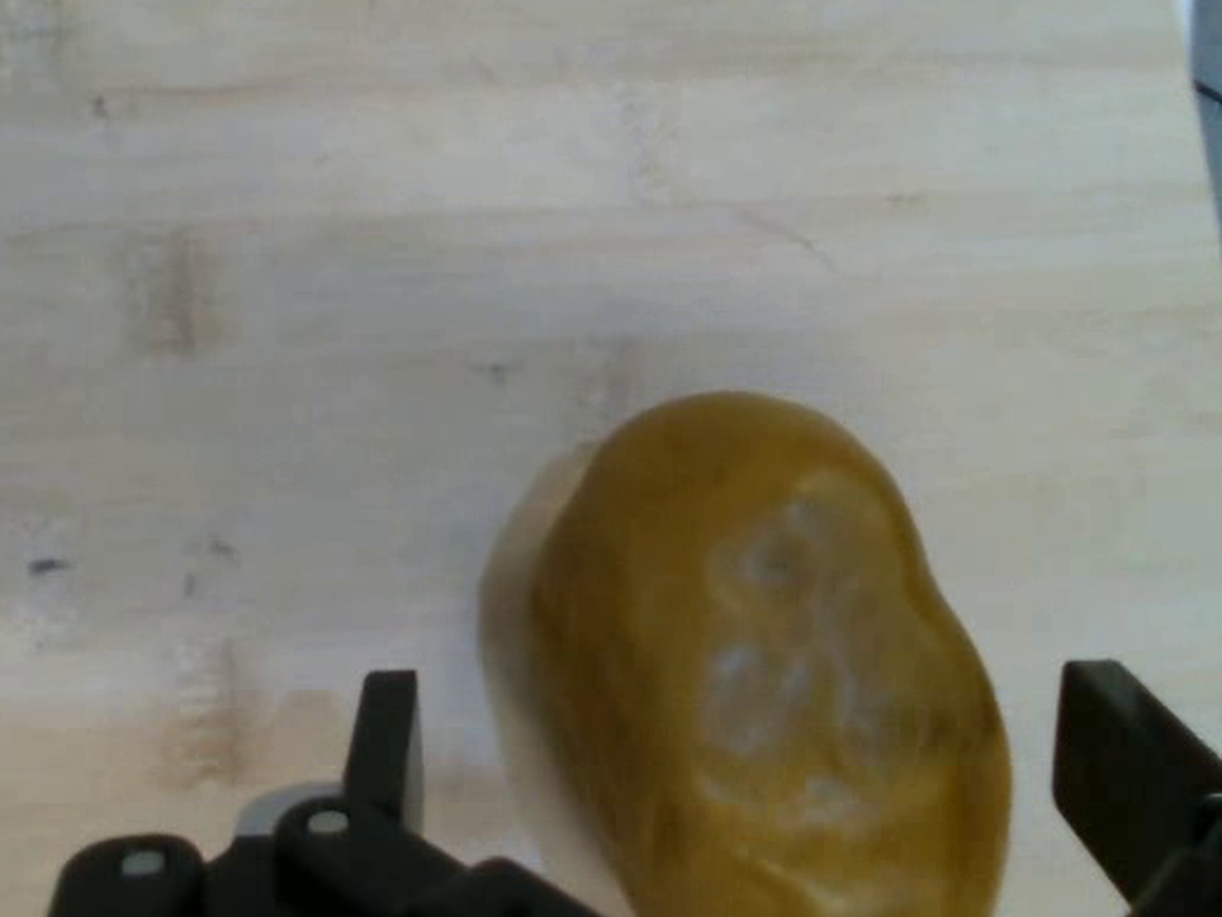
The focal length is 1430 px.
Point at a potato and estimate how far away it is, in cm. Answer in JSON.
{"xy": [777, 733], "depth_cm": 19.5}
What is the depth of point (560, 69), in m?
0.263
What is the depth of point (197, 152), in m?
0.250
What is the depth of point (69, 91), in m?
0.249
